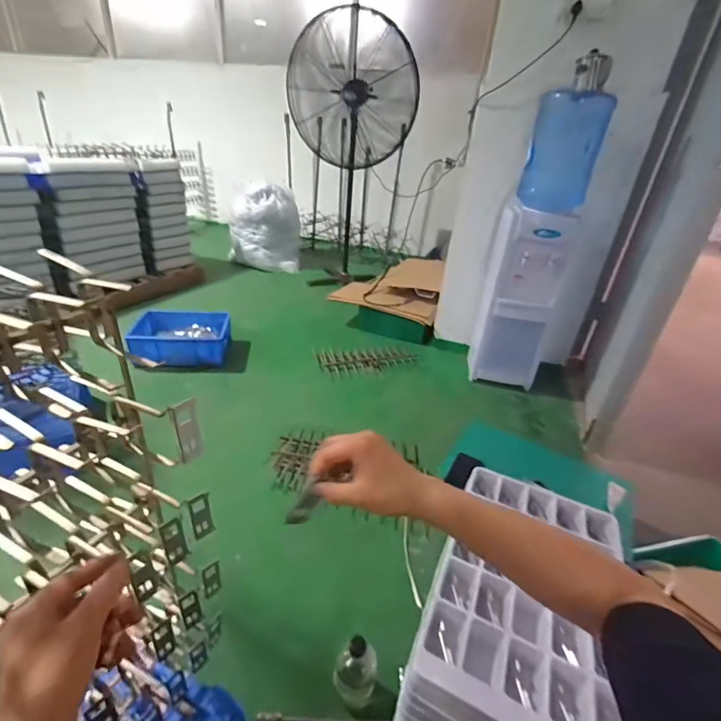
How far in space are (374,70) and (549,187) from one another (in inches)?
47.05

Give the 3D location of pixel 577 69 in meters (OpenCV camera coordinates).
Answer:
(0.671, -0.902, 1.228)

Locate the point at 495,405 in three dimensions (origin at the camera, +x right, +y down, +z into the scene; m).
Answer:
(0.567, 0.187, 1.663)

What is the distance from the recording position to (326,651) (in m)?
0.831

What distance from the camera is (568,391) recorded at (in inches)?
73.12

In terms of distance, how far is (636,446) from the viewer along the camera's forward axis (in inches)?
59.62

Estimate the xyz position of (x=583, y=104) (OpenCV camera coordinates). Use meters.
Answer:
(0.712, -0.817, 1.265)

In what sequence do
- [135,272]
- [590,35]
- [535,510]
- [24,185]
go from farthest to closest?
[135,272] > [24,185] > [590,35] > [535,510]

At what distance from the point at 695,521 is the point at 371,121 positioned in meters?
2.422

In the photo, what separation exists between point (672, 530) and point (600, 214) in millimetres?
1253

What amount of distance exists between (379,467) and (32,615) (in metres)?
0.285

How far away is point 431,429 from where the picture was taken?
5.650ft

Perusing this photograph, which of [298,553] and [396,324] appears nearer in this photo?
[298,553]

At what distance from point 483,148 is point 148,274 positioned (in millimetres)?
1899

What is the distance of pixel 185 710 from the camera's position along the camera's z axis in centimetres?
62.2

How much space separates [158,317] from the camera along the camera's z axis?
183.3cm

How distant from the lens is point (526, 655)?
603mm

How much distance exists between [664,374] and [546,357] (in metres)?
0.426

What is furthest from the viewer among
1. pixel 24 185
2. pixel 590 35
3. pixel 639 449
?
pixel 24 185

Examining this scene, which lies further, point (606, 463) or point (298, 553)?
point (606, 463)

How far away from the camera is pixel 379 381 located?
179.8cm

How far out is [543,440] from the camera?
5.237ft
